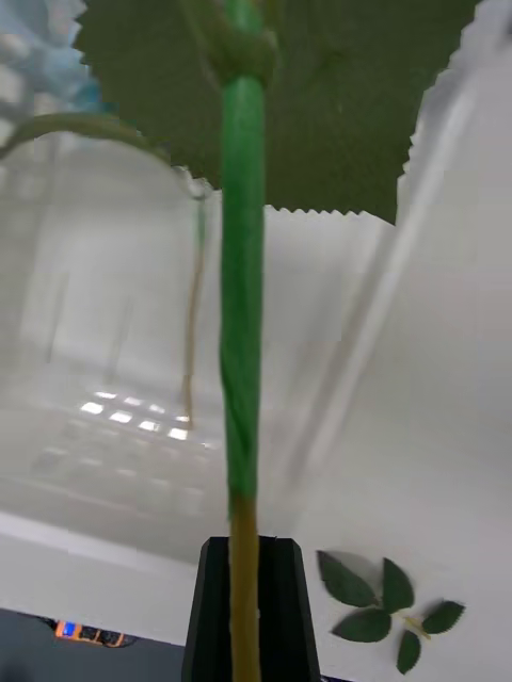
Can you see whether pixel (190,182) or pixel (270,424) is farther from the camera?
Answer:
pixel (270,424)
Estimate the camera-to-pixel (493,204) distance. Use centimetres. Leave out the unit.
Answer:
31.3
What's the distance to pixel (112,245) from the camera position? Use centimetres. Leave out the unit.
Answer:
30.6
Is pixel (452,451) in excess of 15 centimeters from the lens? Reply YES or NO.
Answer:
YES
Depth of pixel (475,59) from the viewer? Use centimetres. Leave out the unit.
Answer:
29.0
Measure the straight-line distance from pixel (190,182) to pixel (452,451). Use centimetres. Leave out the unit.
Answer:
31.0
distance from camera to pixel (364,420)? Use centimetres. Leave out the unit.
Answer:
35.5
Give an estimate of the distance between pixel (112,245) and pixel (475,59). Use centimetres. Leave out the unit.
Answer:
28.9
